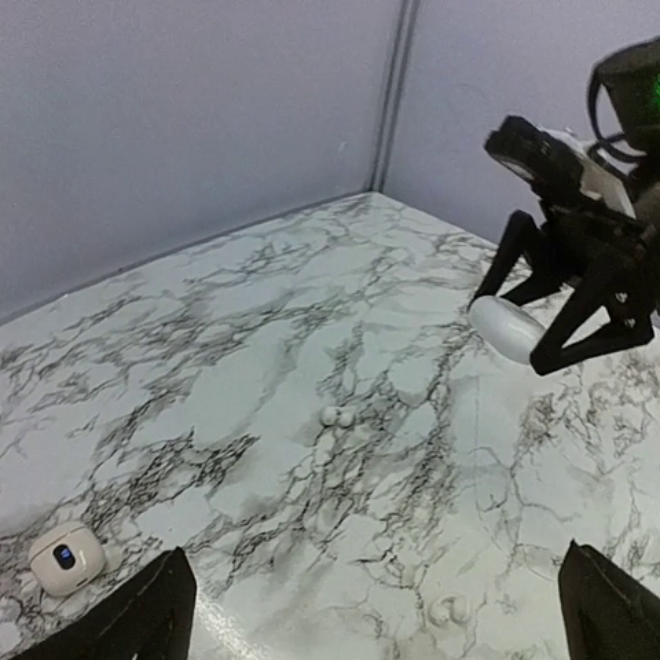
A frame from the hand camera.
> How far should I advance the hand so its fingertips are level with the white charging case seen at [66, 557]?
3.5 in.
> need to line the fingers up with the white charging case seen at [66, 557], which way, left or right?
Left, I think.
